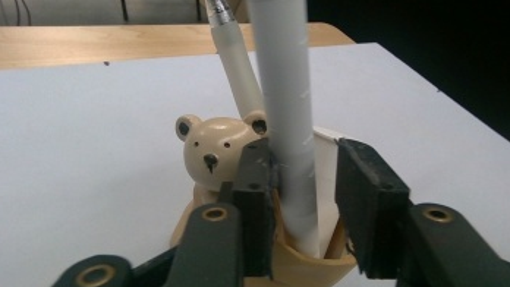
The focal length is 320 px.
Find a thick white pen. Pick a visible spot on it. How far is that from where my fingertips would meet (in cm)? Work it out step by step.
Where the fingertips would meet: at (300, 166), depth ≈ 11.2 cm
Thick white pen: at (227, 38), depth ≈ 12.2 cm
Forward = object depth - fingertip depth = 12.2 - 11.2 = 1.0 cm
Right of the fingertips ≈ -2.7 cm
Down from the fingertips ≈ -4.9 cm
Total distance = √(forward² + right² + down²) = √(1.0² + (-2.7)² + (-4.9)²) = 5.7 cm
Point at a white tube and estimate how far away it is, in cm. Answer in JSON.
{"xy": [282, 91], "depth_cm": 8.1}
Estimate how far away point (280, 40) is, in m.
0.074
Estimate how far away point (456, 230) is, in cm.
6.4
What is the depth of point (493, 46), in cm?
89.4
